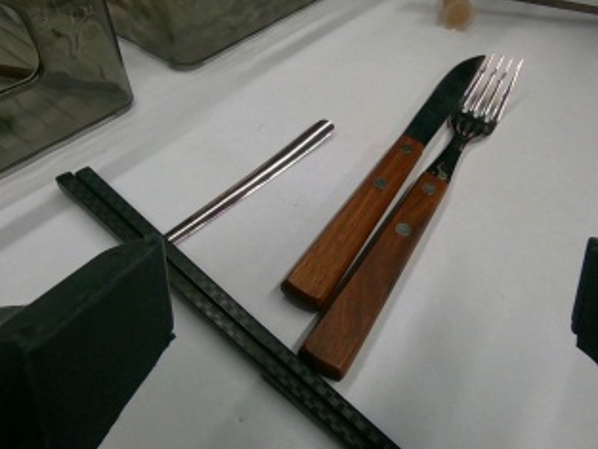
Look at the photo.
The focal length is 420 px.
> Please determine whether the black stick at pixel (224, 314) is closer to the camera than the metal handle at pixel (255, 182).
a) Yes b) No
a) Yes
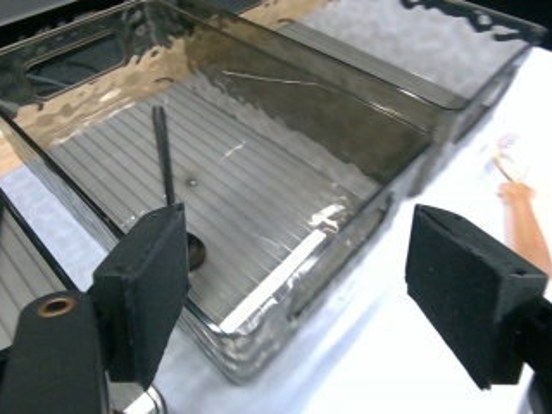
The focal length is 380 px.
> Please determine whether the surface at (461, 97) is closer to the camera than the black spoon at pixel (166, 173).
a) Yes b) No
b) No
